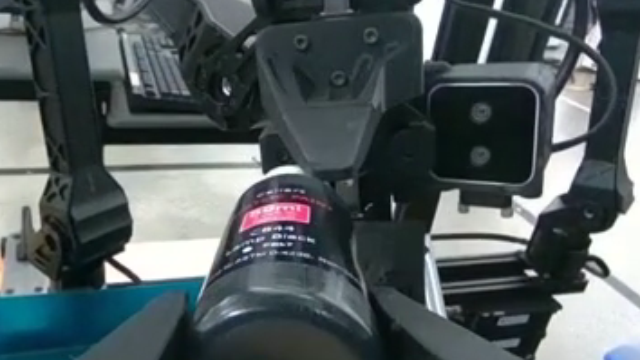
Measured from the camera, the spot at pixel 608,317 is 220.0 centimetres away.
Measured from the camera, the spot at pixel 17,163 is 261.9 centimetres away.
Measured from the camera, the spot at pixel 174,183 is 274.9 centimetres away.
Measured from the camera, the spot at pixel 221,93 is 34.6 centimetres away.
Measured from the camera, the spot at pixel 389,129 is 25.2 centimetres away.
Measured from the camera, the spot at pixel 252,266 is 9.4 centimetres away.
